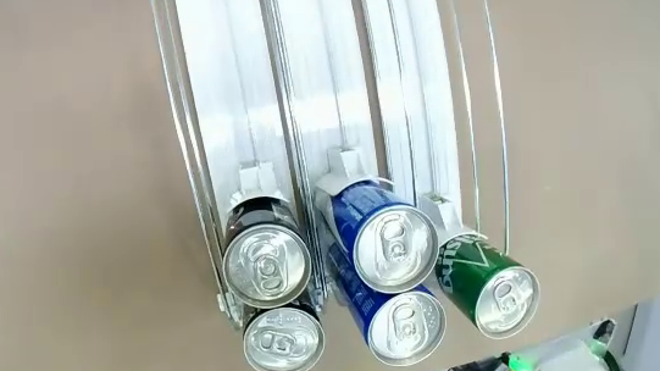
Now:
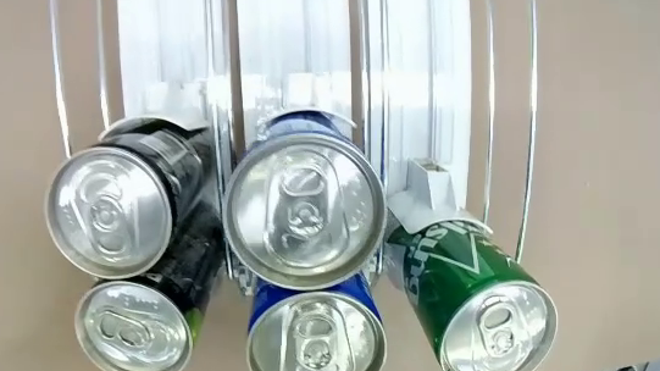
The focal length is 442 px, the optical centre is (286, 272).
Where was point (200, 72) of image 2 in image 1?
[267, 154]
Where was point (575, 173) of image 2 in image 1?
[535, 182]
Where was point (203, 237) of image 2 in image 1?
hidden
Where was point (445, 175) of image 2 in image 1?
[450, 204]
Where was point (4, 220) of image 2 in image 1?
[105, 283]
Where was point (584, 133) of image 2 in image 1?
[539, 152]
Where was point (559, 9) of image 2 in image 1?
[511, 64]
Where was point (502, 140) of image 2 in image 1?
[481, 170]
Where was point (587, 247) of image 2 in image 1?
[553, 233]
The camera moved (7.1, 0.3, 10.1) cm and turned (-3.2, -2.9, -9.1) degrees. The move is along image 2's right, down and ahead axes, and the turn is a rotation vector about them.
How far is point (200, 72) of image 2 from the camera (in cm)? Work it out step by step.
Same point in image 1: (267, 154)
Lens distortion: too large to triangulate
Depth: about 24.1 cm
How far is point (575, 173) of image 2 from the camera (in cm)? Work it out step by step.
Same point in image 1: (535, 182)
Lens distortion: too large to triangulate
Depth: about 26.9 cm
